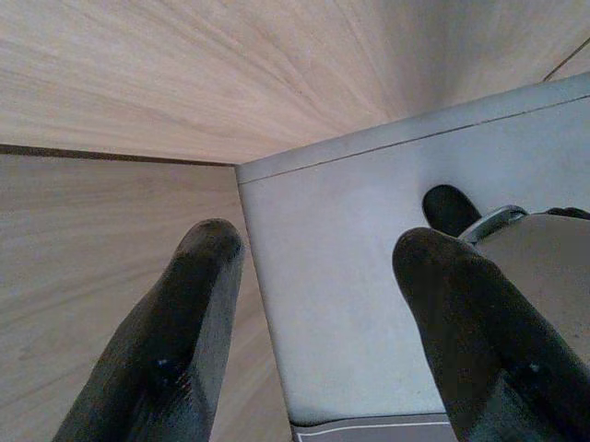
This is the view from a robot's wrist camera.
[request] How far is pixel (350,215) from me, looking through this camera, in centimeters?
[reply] Roughly 66.9 centimeters
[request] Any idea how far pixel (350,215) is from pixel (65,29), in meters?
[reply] Roughly 0.540 meters
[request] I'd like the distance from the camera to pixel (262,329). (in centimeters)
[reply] Roughly 71.7 centimeters
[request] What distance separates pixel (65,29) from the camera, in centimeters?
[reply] Roughly 17.4 centimeters
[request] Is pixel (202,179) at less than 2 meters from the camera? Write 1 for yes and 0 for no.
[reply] 1
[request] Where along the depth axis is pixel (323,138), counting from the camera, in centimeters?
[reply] Roughly 62.0 centimeters
